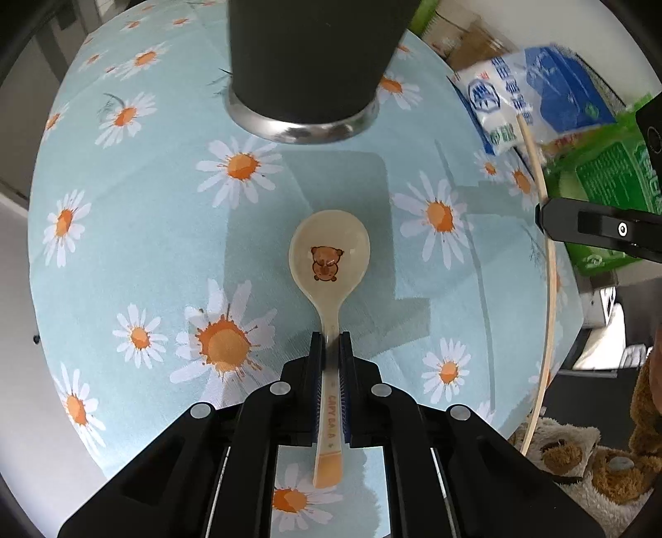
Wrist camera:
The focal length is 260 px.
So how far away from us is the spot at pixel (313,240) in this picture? 5 in
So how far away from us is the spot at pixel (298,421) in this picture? 3 in
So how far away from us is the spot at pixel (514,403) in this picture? 6 in
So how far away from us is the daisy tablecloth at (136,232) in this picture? 5 in
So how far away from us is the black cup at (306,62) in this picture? 4 in
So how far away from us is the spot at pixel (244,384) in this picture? 5 in
